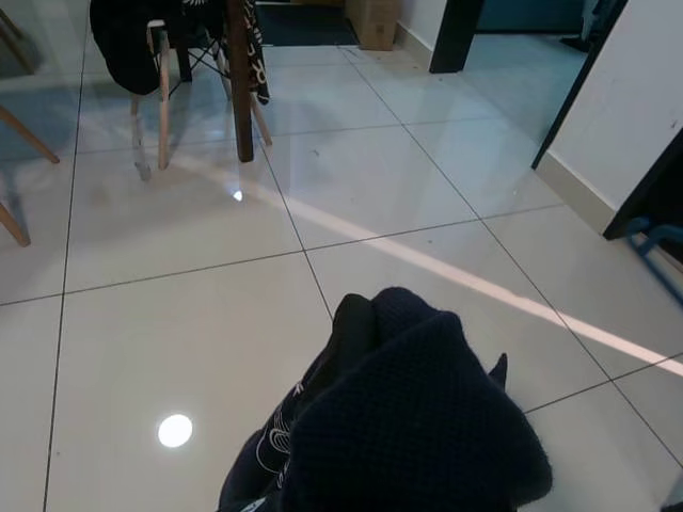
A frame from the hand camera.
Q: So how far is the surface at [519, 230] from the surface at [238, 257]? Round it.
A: about 31 inches
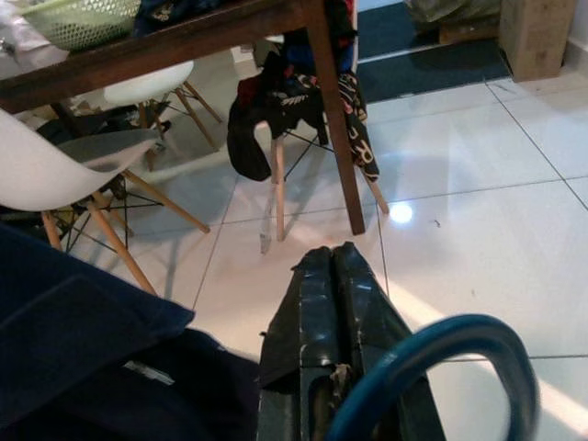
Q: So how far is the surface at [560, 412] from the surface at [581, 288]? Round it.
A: about 11 inches
